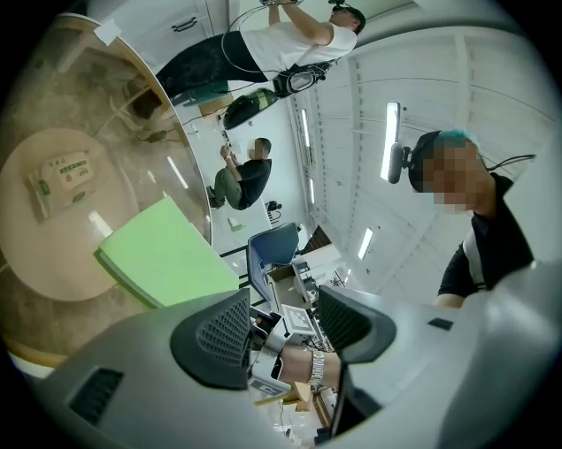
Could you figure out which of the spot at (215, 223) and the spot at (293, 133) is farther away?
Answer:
spot at (293, 133)
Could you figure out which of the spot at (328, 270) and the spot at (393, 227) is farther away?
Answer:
spot at (328, 270)
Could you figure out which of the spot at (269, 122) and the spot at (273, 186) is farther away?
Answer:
spot at (273, 186)
